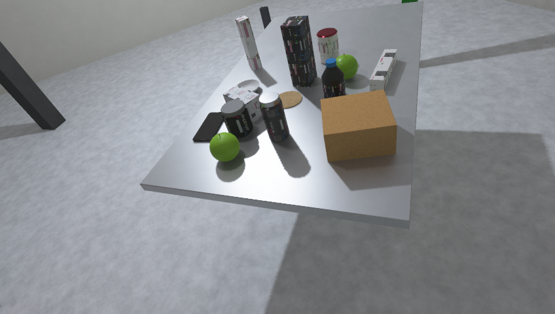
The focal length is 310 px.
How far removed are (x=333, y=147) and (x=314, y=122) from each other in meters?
0.19

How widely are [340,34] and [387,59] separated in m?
0.38

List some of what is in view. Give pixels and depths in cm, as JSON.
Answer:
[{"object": "box", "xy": [383, 70], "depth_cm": 98.6}, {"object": "coaster", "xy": [290, 99], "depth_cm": 105.0}, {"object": "can", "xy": [328, 44], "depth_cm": 111.4}, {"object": "jar", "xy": [274, 116], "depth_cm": 83.9}]

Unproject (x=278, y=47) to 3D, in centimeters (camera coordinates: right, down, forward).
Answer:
(0.4, -48.1, 138.1)

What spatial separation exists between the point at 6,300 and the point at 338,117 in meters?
1.83

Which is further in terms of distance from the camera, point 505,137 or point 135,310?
point 505,137

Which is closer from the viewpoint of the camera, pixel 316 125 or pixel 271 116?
pixel 271 116

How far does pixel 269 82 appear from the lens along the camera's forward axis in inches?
46.09

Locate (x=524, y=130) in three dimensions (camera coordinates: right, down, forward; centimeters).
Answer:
(124.7, -13.4, 158.8)

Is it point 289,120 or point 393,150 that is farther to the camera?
point 289,120

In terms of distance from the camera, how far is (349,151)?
0.78m

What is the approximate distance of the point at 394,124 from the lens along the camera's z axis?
0.71 metres

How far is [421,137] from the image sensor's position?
1711 mm

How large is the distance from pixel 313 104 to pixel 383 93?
0.25 m

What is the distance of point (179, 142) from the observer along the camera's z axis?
1015 mm

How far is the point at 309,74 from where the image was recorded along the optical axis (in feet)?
3.47

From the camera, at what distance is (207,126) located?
103.3cm

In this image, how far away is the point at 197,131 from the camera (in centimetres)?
102.6
